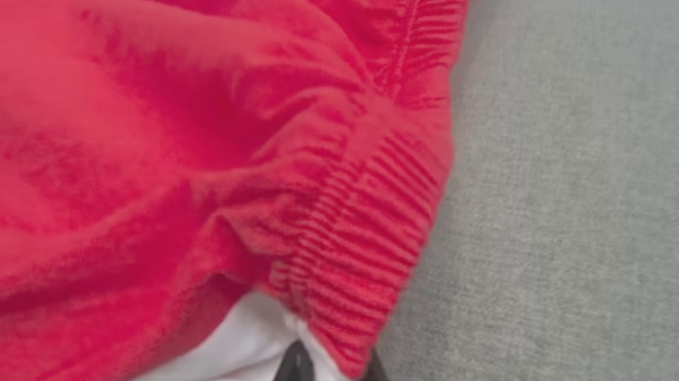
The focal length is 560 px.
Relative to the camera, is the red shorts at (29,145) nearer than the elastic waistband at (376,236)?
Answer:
No
